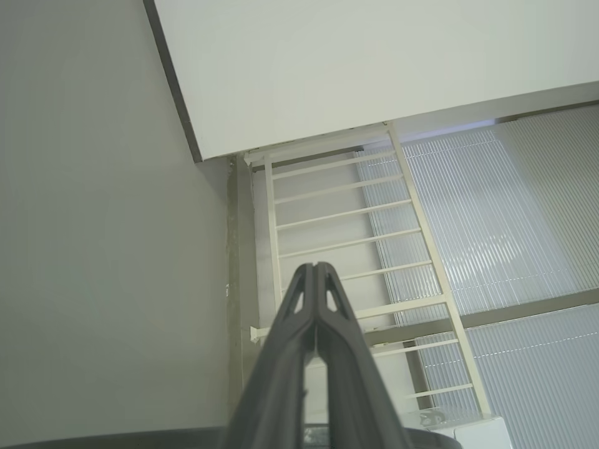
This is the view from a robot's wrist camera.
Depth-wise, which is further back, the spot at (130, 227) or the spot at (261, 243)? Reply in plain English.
Looks like the spot at (261, 243).

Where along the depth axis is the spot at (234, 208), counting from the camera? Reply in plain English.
Estimated at 1569 millimetres.

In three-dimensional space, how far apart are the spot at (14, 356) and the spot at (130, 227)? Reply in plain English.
Close to 433 millimetres.

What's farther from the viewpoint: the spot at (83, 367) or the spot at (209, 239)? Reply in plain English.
It's the spot at (209, 239).

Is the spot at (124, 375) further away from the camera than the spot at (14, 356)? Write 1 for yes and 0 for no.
1

